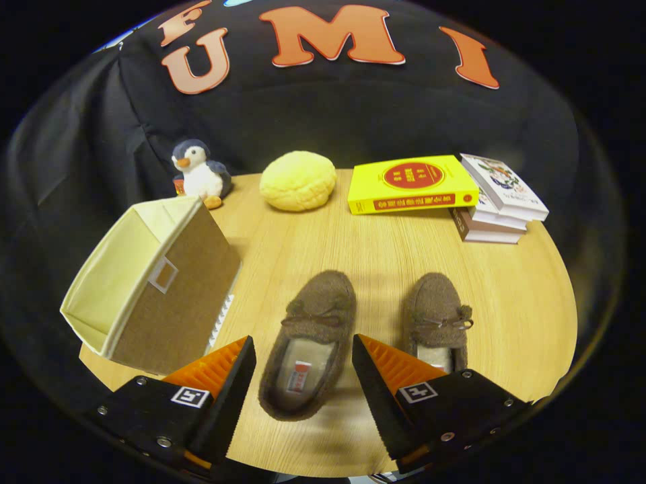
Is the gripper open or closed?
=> The gripper is open, with its two fingers apart.
Give the depth of the yellow book at x=410, y=185 relative to the camera. Reply in plain English.
=> Looking through the camera, the yellow book at x=410, y=185 is about 40.8 cm away.
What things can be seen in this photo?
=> A pair of shoes, a fabric bin, a toy penguin, a yellow bumpy round object, some books, a table, large letters on a dark cloth and the gripper.
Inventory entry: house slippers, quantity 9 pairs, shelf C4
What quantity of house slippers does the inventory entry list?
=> 9 pairs
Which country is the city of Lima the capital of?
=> Peru
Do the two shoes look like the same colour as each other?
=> Yes, they do.
Report the depth value at the stuffed penguin at x=200, y=173. Reply in plain English.
=> Measured from the camera, the stuffed penguin at x=200, y=173 is 48.6 cm away.
Estimate the extra distance from the camera to the yellow round cushion-like bun at x=297, y=180 compared with the storage box at x=155, y=282. Reply in plain English.
=> The distance from the camera to the yellow round cushion-like bun at x=297, y=180 exceeds that to the storage box at x=155, y=282 by 22.7 cm.
